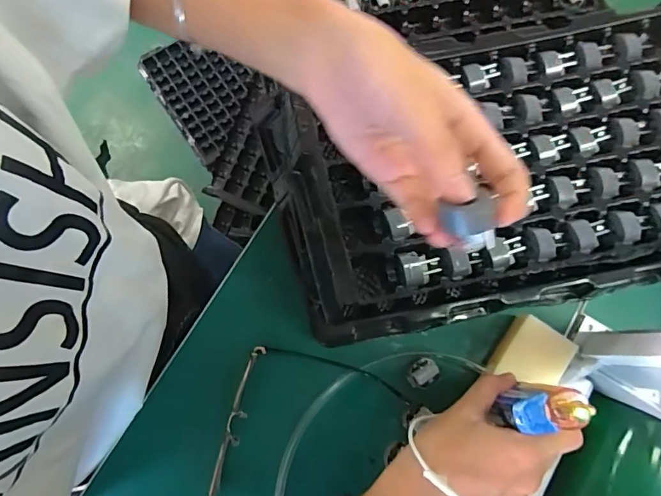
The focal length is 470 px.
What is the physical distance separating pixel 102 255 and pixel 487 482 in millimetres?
299

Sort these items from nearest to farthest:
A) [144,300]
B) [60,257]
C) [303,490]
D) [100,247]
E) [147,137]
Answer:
[60,257] < [100,247] < [144,300] < [303,490] < [147,137]

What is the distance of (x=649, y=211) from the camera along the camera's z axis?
0.37 meters

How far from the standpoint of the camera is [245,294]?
17.56 inches

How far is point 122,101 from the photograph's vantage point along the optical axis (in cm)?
126.3

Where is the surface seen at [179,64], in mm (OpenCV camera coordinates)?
(-426, -518, 1302)

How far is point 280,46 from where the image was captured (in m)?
0.28

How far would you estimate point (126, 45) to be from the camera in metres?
1.29

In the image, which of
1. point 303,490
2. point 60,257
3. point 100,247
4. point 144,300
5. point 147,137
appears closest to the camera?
point 60,257

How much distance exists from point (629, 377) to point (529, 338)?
88 mm

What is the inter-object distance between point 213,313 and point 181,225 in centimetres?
15.4

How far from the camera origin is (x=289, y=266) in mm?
443

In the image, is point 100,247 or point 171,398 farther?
point 171,398

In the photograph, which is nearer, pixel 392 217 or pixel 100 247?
pixel 100 247

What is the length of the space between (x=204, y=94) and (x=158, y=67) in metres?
0.15

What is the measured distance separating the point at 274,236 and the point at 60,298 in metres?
0.21

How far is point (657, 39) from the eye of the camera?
41.5 cm

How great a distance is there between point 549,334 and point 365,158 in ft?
0.86

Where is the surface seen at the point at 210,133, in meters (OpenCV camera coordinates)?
(-0.326, -0.308, 1.254)

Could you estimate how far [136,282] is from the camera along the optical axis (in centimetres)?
33.1

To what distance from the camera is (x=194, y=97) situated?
4.177 feet

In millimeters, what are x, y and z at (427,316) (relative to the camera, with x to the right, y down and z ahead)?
(84, 60, 421)

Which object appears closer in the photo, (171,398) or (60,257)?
(60,257)
